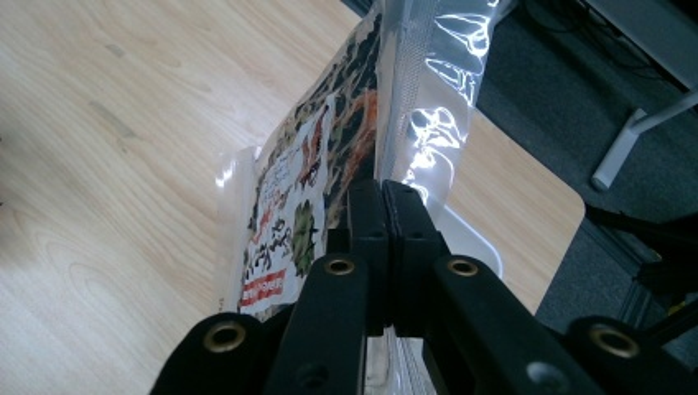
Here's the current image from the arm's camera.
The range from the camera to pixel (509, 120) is one hundred twenty-seven centimetres.
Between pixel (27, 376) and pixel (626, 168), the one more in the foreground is pixel (27, 376).
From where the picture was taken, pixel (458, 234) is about forty-one centimetres away.
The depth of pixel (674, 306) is one hundred twelve centimetres.
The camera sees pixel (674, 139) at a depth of one hundred forty-two centimetres.
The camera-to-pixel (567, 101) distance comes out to one hundred thirty-six centimetres.
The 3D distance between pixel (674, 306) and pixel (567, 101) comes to seventy-eight centimetres.
